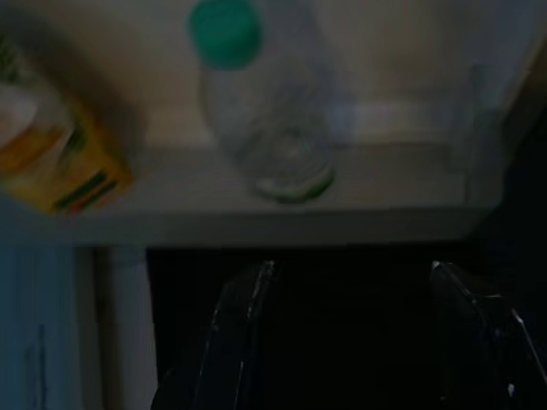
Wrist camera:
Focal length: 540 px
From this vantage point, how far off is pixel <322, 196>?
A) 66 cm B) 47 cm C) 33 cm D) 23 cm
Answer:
C) 33 cm
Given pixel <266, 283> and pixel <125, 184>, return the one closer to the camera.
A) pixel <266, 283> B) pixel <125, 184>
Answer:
A) pixel <266, 283>
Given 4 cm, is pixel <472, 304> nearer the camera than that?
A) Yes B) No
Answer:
B) No
